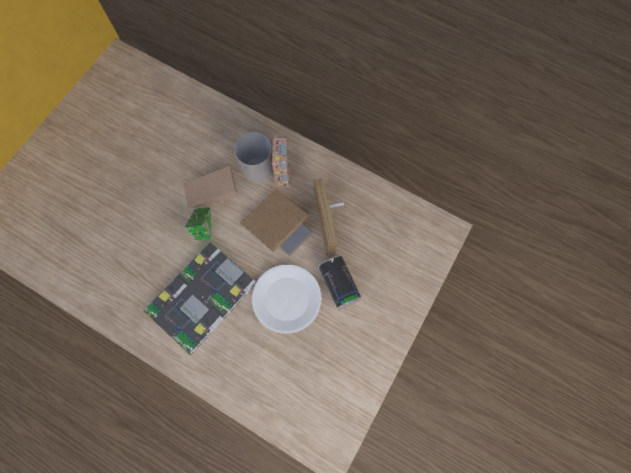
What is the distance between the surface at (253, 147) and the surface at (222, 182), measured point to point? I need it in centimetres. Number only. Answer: 12.7
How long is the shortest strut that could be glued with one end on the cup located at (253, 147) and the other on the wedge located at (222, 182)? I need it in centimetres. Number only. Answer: 3.0
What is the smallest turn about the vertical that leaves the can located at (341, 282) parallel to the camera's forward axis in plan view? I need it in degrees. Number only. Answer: 25
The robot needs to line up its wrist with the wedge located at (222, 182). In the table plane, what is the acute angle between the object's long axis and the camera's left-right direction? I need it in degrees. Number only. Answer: 15
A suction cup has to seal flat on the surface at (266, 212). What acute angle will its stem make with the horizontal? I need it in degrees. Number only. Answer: 76
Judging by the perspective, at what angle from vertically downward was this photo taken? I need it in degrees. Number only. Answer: 17
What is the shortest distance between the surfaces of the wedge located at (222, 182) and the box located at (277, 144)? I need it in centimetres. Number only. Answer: 10.9
